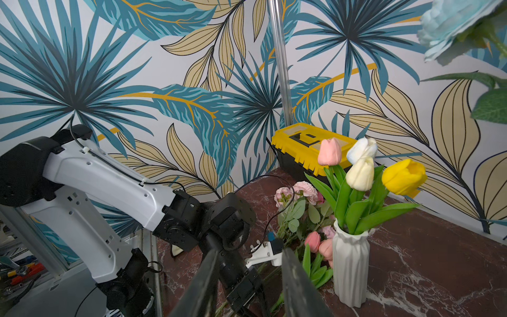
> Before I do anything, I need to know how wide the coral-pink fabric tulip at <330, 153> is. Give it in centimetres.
To grasp the coral-pink fabric tulip at <330, 153>, the gripper must open about 3.2 centimetres.
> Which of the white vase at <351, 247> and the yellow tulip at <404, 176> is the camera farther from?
Comparing the yellow tulip at <404, 176> and the white vase at <351, 247>, the more distant object is the white vase.
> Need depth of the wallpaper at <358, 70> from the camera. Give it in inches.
Along the camera's viewing axis, the wallpaper at <358, 70> is 22.4 inches out.
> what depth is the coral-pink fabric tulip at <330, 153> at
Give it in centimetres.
The camera is separated from the coral-pink fabric tulip at <330, 153> by 27.5 centimetres.
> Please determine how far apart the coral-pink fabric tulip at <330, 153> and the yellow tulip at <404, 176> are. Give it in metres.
Taking depth into account, the coral-pink fabric tulip at <330, 153> and the yellow tulip at <404, 176> are 0.092 metres apart.
